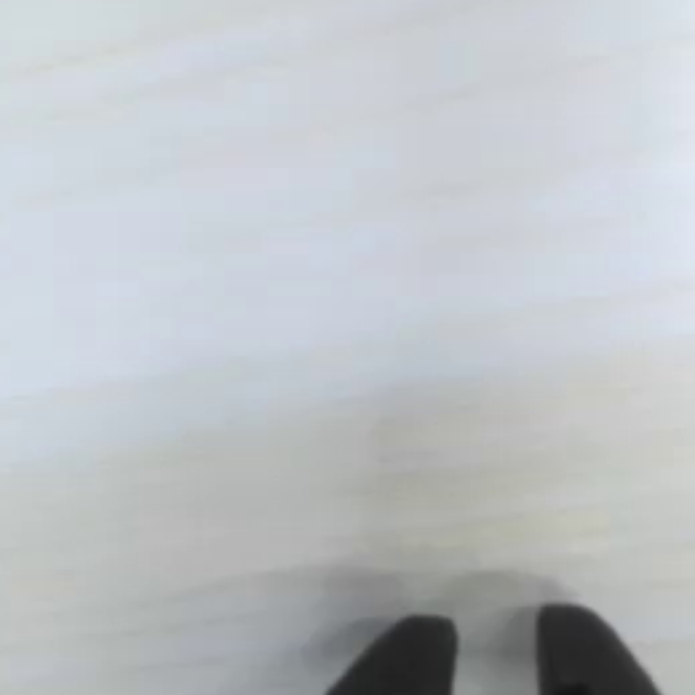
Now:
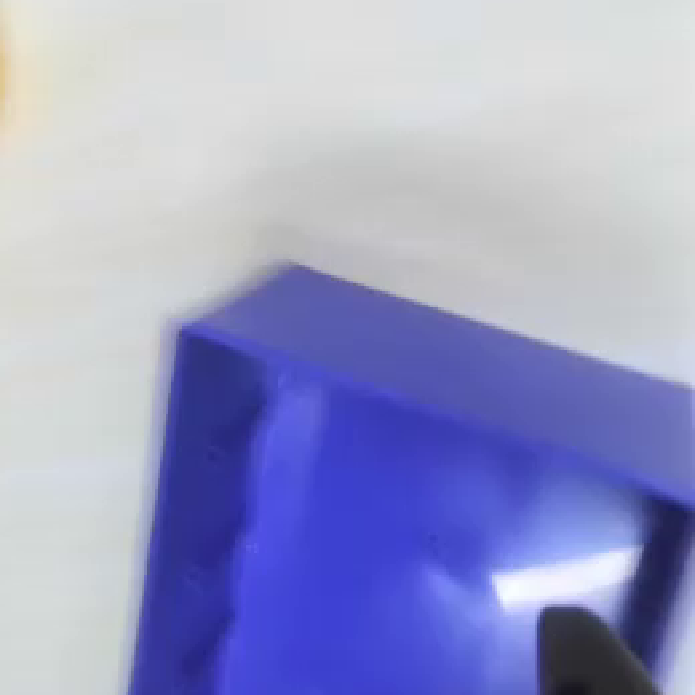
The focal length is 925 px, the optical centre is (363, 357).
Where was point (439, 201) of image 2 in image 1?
out of view
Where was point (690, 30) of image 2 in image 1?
out of view
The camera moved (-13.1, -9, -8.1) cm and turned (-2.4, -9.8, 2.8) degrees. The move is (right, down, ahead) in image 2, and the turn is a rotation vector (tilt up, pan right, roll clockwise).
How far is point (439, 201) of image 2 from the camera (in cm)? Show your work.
Same point in image 1: out of view, so can't triangulate
Depth: about 24.1 cm
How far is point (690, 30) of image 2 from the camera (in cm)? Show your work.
Same point in image 1: out of view, so can't triangulate
Depth: about 22.2 cm
